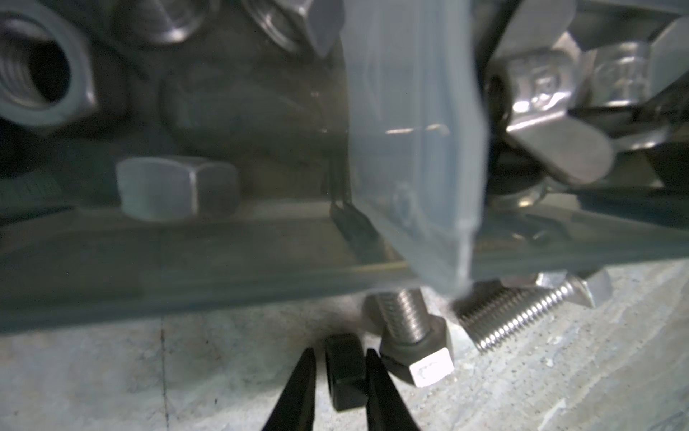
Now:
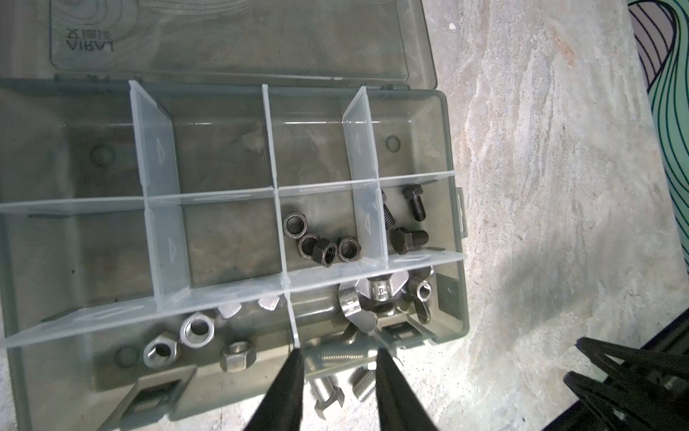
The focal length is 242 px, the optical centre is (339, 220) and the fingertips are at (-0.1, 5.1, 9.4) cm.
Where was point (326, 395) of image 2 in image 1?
[418, 330]
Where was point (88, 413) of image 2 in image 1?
out of view
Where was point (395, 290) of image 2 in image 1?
[656, 84]
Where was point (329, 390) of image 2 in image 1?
[422, 321]
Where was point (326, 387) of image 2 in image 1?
[416, 313]
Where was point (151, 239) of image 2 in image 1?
out of view
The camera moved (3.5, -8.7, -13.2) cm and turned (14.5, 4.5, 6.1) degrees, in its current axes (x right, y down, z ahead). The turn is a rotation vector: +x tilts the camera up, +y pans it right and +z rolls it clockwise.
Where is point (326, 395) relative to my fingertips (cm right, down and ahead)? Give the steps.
Match in image 1: (418, 330)
Lens distortion: small
Without the rotation = (418, 330) rotated by (-14.5, -4.5, -6.1) degrees = (424, 401)
Parallax in x = 424 − 326 = 98 px
Pixels from centre = 424 − 339 = 85 px
Depth = (focal length × move right − pixels from centre × move ahead) / parallax = (242 × 3.5 − 85 × (-13.2)) / 98 = (847 − (-1122)) / 98 = 1969 / 98 = 20.1 cm
Right of the camera ≈ -1.0 cm
Down from the camera ≈ 13.5 cm
From the fingertips = (right, down, depth) − fingertips = (-1.0, 13.5, 20.1) − (-0.1, 5.1, 9.4) = (-0.9, 8.4, 10.7) cm
Between the fingers? no
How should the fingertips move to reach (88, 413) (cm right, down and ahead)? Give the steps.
Match in image 1: out of view, so can't triangulate
Depth ≈ 16.1 cm
Right of the camera ≈ -16.8 cm
Down from the camera ≈ 12.0 cm
From the fingertips = (right, down, depth) − fingertips = (-16.8, 12.0, 16.1) − (-0.1, 5.1, 9.4) = (-16.7, 6.9, 6.7) cm
Between the fingers? no
